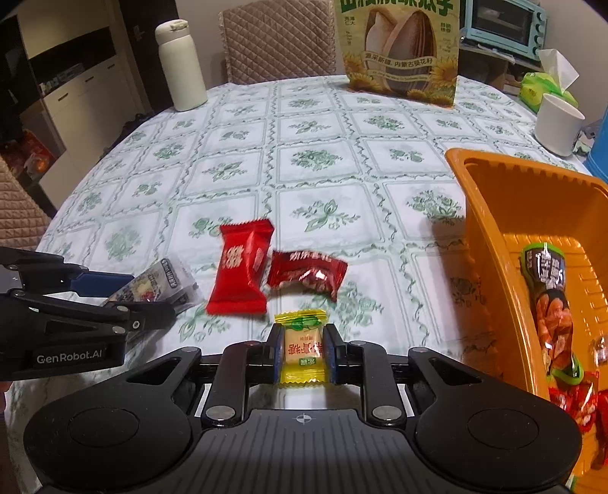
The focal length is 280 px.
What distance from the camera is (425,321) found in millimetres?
170

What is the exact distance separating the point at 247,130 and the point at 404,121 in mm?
217

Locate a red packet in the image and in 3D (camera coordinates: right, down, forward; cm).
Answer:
[241, 269], at (-3.9, 0.4, 17.6)

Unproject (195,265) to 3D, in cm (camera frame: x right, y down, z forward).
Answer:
(-8.6, 0.2, 21.6)

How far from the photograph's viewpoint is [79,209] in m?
0.30

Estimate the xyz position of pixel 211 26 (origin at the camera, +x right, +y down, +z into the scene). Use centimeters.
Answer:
(-40.7, -104.7, 88.1)

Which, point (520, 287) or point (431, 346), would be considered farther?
point (431, 346)

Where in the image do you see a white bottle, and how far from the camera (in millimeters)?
(182, 64), 380 millimeters

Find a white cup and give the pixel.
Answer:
[558,125]

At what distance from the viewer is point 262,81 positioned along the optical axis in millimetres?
951

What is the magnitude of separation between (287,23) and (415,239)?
1.06m

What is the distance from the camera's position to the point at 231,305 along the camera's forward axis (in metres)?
0.18

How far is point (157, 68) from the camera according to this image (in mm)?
2115

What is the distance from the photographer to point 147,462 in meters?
0.04

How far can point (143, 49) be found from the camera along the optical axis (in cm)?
191.9

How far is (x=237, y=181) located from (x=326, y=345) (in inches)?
8.48

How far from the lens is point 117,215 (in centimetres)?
26.7

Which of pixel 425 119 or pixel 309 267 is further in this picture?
pixel 425 119

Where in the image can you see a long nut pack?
[551,296]

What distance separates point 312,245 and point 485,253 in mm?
126

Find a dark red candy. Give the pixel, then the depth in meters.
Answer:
(307, 271), 0.185 meters

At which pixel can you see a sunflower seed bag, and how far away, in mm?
[402, 49], 323 mm

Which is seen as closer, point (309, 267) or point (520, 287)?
point (520, 287)
